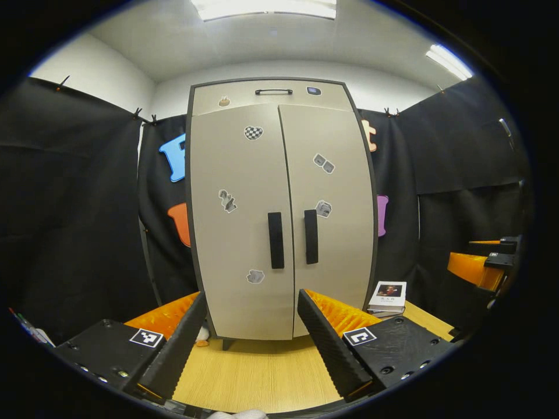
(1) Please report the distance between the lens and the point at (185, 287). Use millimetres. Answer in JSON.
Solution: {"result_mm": 985}
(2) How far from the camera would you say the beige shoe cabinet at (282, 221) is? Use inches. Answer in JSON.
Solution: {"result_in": 16.7}
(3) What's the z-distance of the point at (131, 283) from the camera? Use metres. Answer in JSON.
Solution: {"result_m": 0.703}
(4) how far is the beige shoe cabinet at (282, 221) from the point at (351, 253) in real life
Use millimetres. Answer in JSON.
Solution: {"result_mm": 212}
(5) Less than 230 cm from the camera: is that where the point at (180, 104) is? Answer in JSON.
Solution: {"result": true}
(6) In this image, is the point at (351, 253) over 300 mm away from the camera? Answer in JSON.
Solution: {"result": true}
